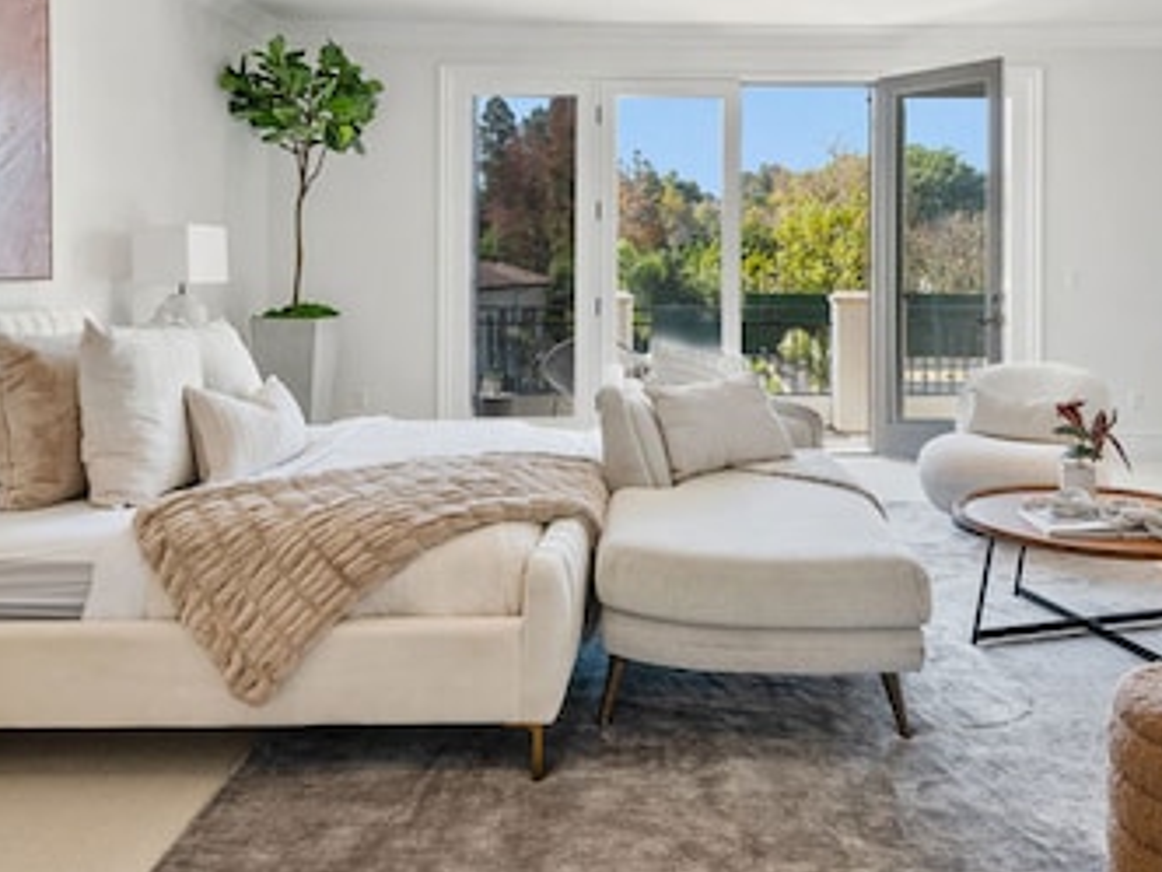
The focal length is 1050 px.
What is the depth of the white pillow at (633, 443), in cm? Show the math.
Opposite edges: (616, 381), (640, 488)
Physical size ≈ 35.0 cm
Size in pixels = √((640 − 616)² + (488 − 381)²) = 110 px
Depth = focal length × physical size / size in pixels = 1050 × 35.0 / 110 = 334.1 cm
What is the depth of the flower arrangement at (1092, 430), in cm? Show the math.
Opposite edges: (1055, 405), (1130, 469)
Physical size ≈ 31.6 cm
Size in pixels = √((1130 − 1055)² + (469 − 405)²) = 99 px
Depth = focal length × physical size / size in pixels = 1050 × 31.6 / 99 = 335.2 cm
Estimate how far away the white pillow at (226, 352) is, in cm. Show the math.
Opposite edges: (220, 319), (232, 394)
Physical size ≈ 26.5 cm
Size in pixels = √((232 − 220)² + (394 − 319)²) = 76 px
Depth = focal length × physical size / size in pixels = 1050 × 26.5 / 76 = 366.1 cm
